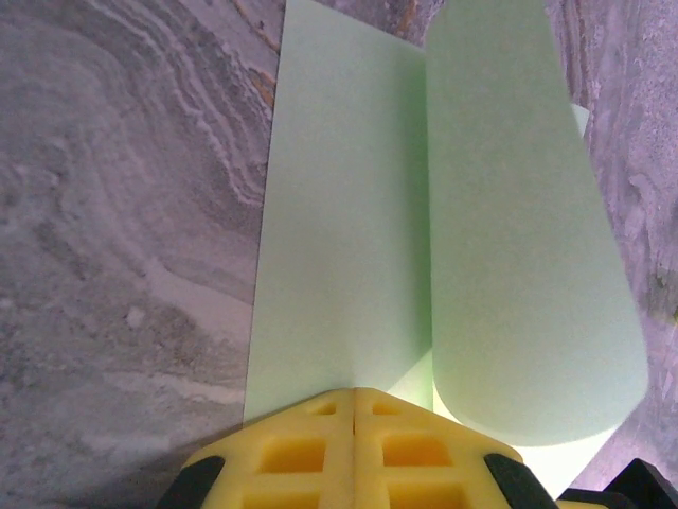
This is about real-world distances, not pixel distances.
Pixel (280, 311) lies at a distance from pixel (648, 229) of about 20.5 centimetres.
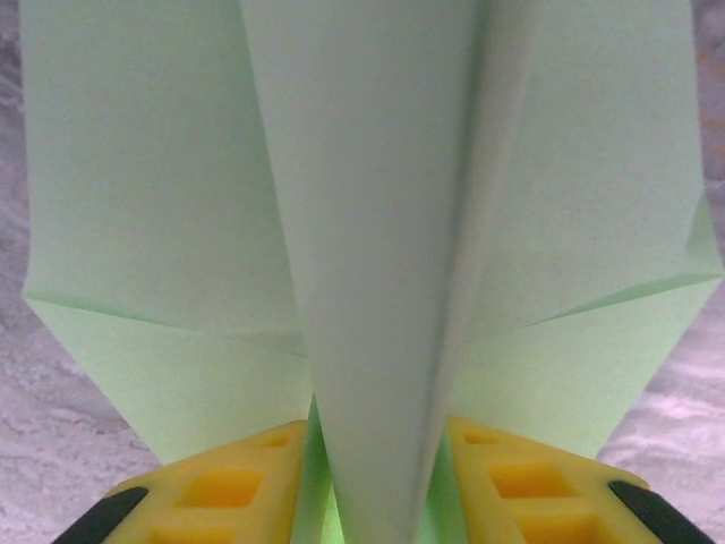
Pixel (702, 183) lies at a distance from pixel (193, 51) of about 9.0 centimetres.
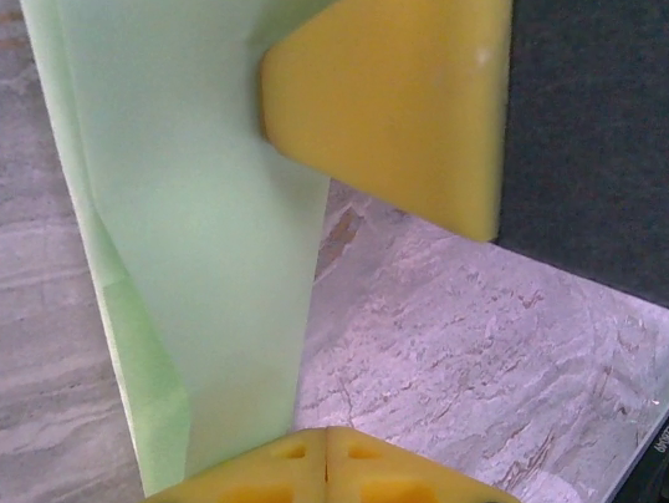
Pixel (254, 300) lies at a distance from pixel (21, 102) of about 4.5 centimetres.
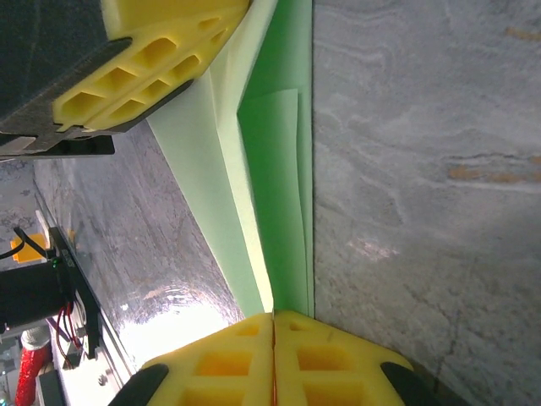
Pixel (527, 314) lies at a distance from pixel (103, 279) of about 29.0 centimetres.
